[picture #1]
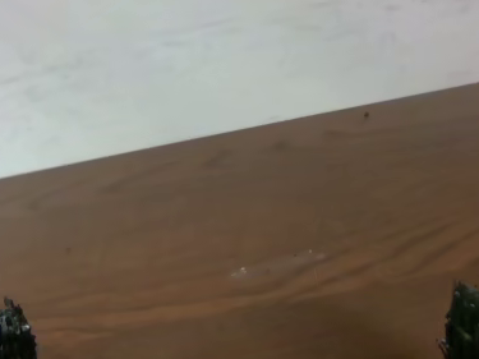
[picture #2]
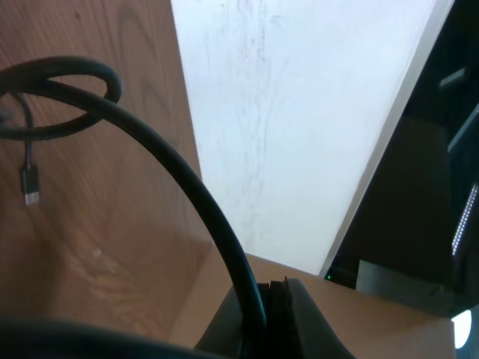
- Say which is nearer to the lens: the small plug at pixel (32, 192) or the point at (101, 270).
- Should be the small plug at pixel (32, 192).
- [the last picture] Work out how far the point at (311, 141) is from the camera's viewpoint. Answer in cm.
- Depth: 60.6 cm.
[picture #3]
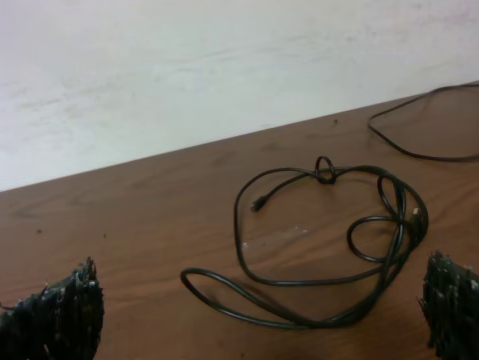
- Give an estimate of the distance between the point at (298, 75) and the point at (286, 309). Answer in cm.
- About 42.7 cm, straight-line.
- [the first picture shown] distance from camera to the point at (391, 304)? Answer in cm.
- The point at (391, 304) sits about 30.1 cm away.
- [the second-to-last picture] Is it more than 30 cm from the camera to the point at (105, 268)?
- yes
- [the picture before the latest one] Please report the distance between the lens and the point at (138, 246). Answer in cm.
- The depth is 61.2 cm.
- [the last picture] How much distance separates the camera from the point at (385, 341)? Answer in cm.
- Around 23.5 cm.
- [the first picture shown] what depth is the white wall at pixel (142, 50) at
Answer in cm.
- The camera is 55.4 cm from the white wall at pixel (142, 50).
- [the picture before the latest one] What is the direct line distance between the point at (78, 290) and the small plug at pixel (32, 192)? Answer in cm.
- Best guess: 18.9 cm.
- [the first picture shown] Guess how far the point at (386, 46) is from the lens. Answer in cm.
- Its depth is about 58.4 cm.
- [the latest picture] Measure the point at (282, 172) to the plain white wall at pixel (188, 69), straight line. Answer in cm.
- Straight line: 24.6 cm.
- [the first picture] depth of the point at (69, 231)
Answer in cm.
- 45.6 cm, roughly.
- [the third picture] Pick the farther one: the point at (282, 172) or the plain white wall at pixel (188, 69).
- Farther: the plain white wall at pixel (188, 69)
